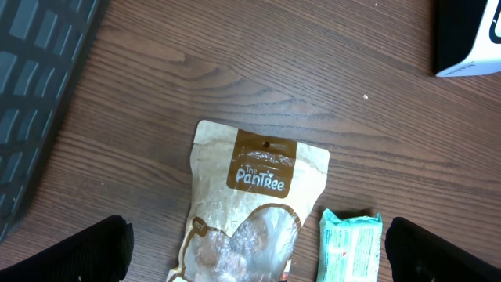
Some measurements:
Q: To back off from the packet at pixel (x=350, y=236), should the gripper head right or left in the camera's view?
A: Left.
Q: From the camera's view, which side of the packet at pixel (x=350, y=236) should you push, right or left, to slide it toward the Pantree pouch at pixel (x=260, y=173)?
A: Right.
